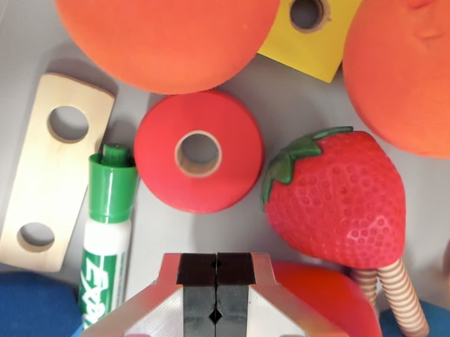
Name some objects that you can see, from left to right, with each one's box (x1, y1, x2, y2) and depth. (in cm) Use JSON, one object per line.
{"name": "blue object", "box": [0, 272, 81, 337], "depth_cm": 14.0}
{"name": "yellow wooden block", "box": [0, 74, 115, 272], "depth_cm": 13.8}
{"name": "orange toy fruit", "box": [56, 0, 279, 94], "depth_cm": 7.9}
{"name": "yellow wooden block", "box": [259, 0, 361, 83], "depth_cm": 12.1}
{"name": "plastic strawberry", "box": [262, 126, 405, 269], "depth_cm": 10.7}
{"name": "orange toy fruit", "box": [273, 263, 382, 337], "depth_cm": 11.3}
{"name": "orange toy fruit", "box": [343, 0, 450, 158], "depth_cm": 9.0}
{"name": "wooden threaded bolt", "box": [351, 268, 378, 308], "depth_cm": 13.9}
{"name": "wooden threaded bolt", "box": [378, 259, 430, 337], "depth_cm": 13.5}

